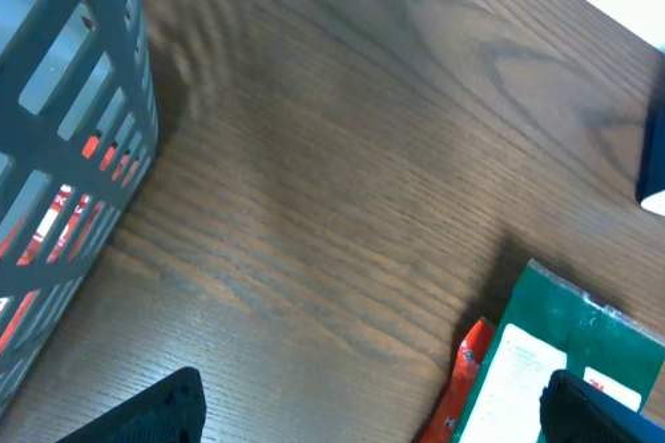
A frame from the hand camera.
How far off is the grey lattice basket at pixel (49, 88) from whoever took this picture? In m, please. 0.091
Which way, up or down in the wrist camera picture, should the jaws move so they point straight at the grey lattice basket? up
The gripper needs to line up with the grey lattice basket; what side-to-side move does that take? In m, please. Use signs: + is right. -0.068
